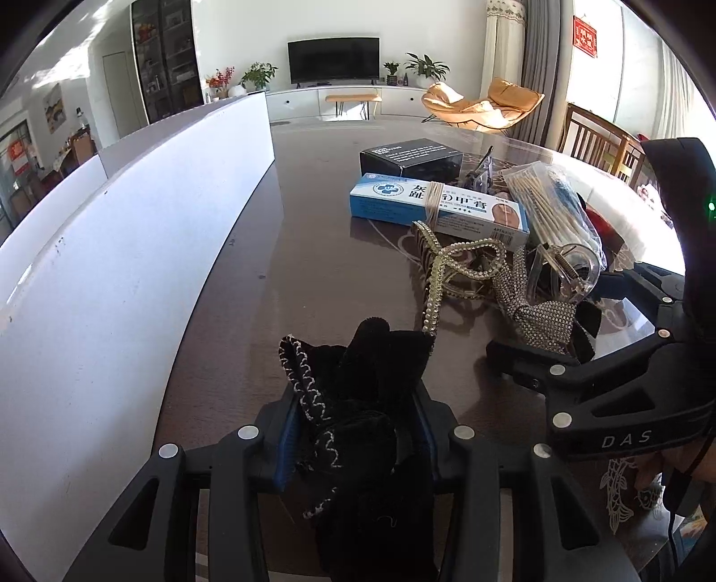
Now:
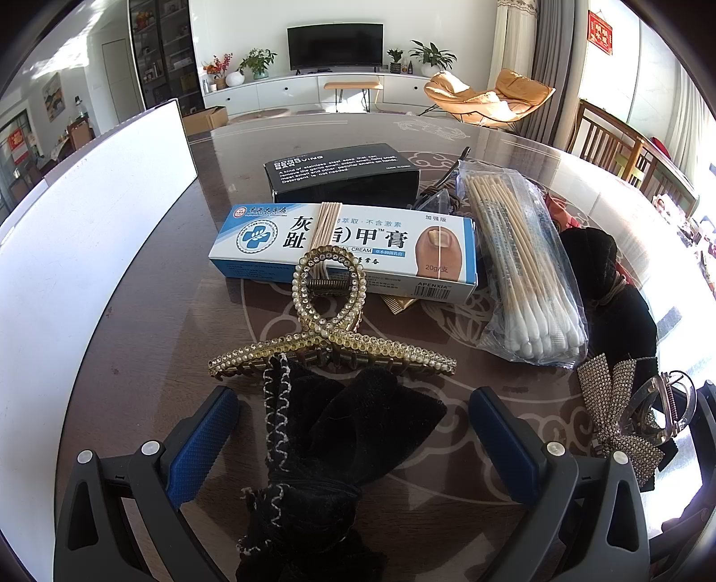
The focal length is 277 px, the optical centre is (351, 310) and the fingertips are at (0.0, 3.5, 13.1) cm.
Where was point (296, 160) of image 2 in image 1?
[385, 149]
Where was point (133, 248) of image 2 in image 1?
[243, 199]
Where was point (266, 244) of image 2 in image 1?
[396, 193]
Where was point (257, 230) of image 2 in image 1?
[388, 186]
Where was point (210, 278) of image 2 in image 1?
[329, 218]
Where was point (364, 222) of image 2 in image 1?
[459, 194]
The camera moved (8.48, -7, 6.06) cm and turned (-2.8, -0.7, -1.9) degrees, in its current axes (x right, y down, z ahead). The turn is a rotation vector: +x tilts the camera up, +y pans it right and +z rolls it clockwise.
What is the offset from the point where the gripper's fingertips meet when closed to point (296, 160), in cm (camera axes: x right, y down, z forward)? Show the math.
Match in image 1: (385, 149)
Lens distortion: too large to triangulate
Depth by eye ~ 18.2 cm
Right of the camera ~ -4.1 cm
Down from the camera ~ -11.2 cm
Offset = (right, down, depth) - fingertips = (-4.1, -11.2, 18.2) - (0.0, 3.5, 13.1) = (-4.1, -14.7, 5.1) cm
Between the fingers? no
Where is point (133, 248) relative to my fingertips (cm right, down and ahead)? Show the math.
Match in image 1: (243, 199)
Lens distortion: too large to triangulate
Depth by eye ~ 17.4 cm
Right of the camera ~ -18.3 cm
Down from the camera ~ -5.2 cm
Offset = (right, down, depth) - fingertips = (-18.3, -5.2, 17.4) - (0.0, 3.5, 13.1) = (-18.3, -8.7, 4.3) cm
Between the fingers? no
